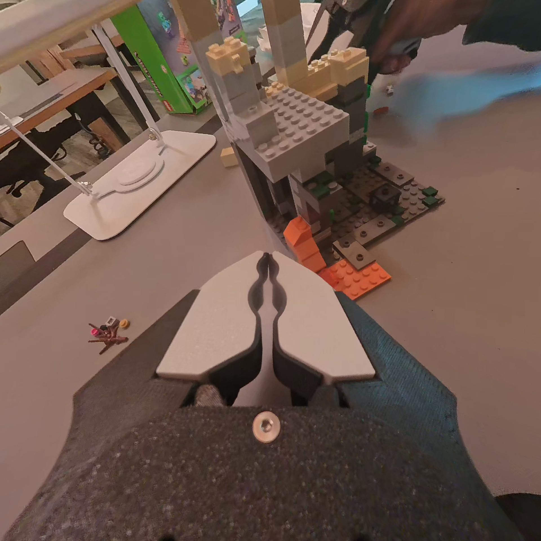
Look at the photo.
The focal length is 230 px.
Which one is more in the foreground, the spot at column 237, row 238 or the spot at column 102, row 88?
The spot at column 237, row 238.
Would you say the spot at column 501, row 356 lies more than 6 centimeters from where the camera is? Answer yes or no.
Yes.
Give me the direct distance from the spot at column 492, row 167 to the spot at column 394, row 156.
Around 7.8 centimeters.
